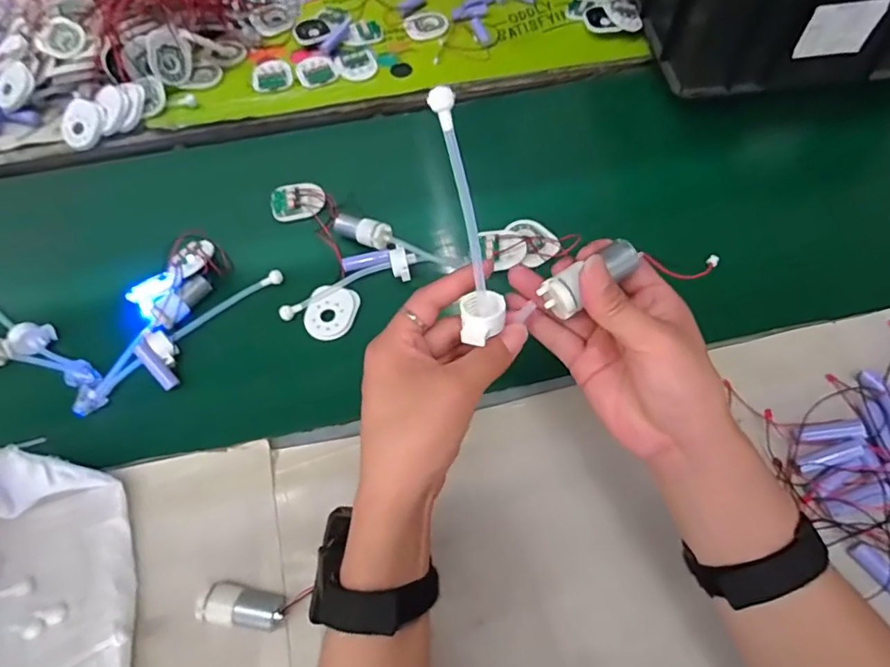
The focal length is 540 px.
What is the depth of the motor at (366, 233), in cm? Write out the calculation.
Edges: (333, 222), (393, 240)
Real span ~ 6.4 cm
Span in the image = sqrt((393 - 333)**2 + (240 - 222)**2) = 63 px
Distance = focal length * real span / span in the image = 540 * 6.4 / 63 = 54.9 cm
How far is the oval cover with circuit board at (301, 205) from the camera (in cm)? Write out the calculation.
Edges: (270, 205), (326, 196)
Real span ~ 6.3 cm
Span in the image = sqrt((326 - 270)**2 + (205 - 196)**2) = 57 px
Distance = focal length * real span / span in the image = 540 * 6.3 / 57 = 59.7 cm
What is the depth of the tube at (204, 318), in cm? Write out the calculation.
Edges: (150, 347), (284, 278)
Real span ~ 14.5 cm
Span in the image = sqrt((284 - 150)**2 + (347 - 278)**2) = 151 px
Distance = focal length * real span / span in the image = 540 * 14.5 / 151 = 51.9 cm
